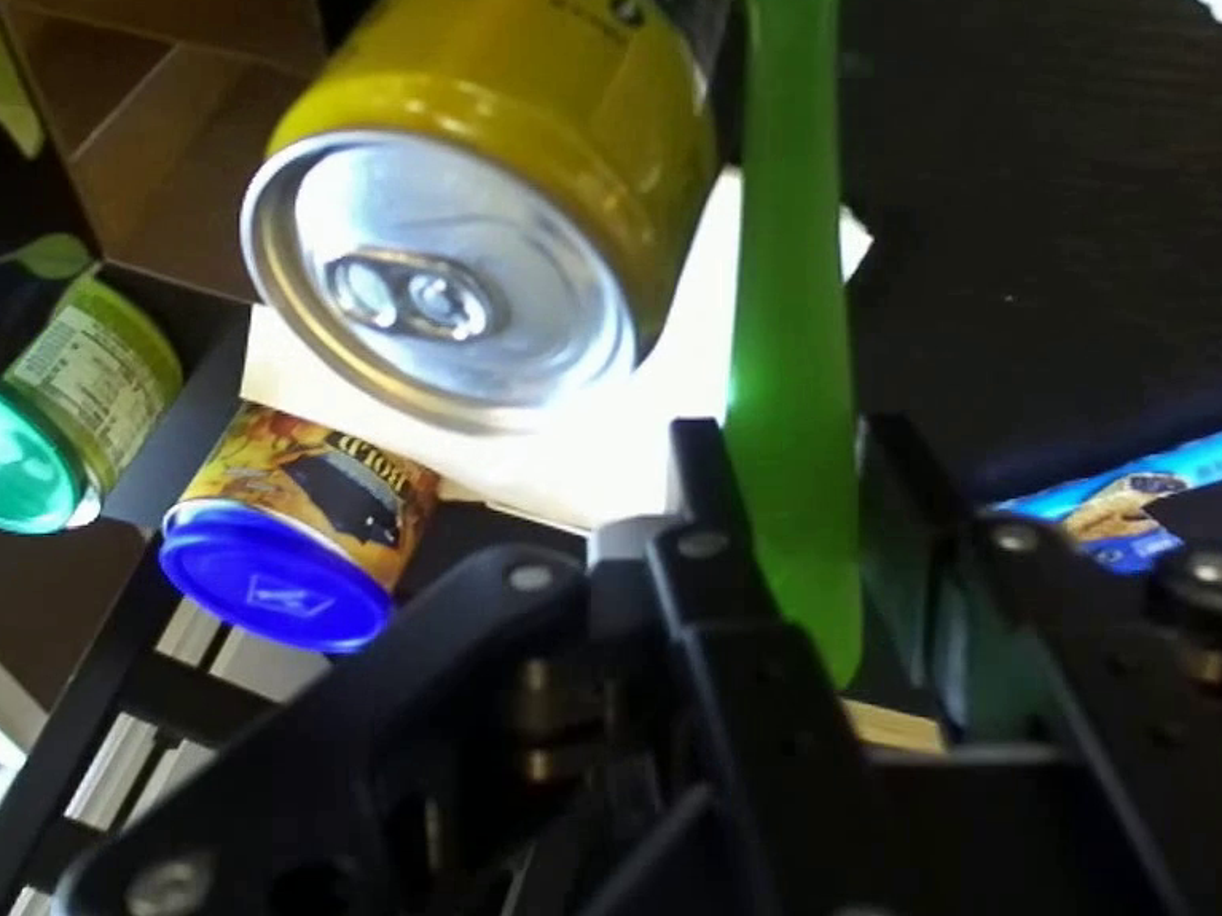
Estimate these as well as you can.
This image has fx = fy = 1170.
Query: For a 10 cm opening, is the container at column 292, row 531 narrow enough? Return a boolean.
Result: true
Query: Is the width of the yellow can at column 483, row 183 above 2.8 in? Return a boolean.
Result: false
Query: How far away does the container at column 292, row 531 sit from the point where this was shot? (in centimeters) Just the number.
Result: 38.6
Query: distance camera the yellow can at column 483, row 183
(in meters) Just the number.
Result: 0.135
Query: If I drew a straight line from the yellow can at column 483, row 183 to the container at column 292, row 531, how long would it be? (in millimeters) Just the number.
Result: 276
